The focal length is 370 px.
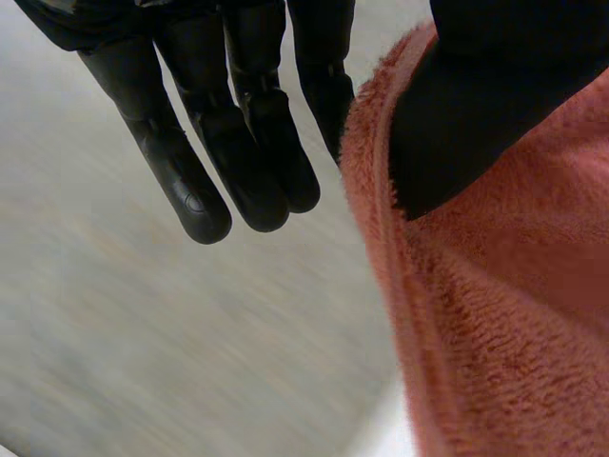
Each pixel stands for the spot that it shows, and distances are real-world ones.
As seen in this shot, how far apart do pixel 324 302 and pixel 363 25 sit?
432 millimetres

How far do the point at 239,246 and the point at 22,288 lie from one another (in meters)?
0.287

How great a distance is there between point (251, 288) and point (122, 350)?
18.9cm

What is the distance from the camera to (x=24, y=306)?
485 millimetres

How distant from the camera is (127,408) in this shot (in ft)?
1.606

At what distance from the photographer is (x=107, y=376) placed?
0.490 meters

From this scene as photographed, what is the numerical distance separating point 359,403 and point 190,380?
236 millimetres

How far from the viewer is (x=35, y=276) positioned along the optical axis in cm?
49.0

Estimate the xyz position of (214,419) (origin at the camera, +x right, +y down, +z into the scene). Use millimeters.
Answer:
(-123, 254, 502)

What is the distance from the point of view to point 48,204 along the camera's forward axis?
500mm

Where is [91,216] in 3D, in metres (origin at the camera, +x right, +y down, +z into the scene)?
(-0.291, -0.021, 0.505)

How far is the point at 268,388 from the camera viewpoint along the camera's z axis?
1.688 ft

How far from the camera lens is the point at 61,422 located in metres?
0.478

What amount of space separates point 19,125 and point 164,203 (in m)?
0.220

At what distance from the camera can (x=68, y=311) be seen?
0.491 m

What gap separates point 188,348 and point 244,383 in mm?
89

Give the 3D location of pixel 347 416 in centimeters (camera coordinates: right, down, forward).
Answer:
(6.0, 26.1, 52.4)

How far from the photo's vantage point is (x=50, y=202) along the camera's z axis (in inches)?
19.70
